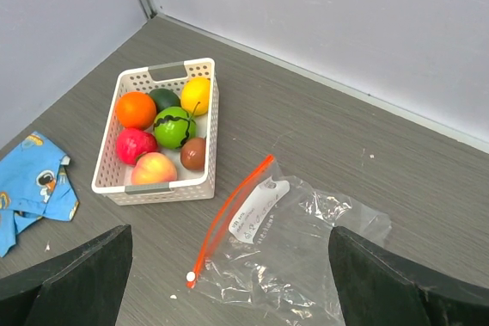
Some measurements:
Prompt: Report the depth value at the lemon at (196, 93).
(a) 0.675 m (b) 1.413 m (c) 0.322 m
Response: a

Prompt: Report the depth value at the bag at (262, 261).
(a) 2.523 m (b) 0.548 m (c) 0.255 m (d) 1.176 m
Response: b

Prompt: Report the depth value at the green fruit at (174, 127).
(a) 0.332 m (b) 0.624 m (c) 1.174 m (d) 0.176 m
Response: b

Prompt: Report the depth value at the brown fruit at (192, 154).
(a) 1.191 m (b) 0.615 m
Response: b

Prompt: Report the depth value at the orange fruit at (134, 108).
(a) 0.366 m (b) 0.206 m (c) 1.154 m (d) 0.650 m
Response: d

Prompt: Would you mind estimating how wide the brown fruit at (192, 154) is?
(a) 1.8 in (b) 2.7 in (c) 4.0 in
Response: a

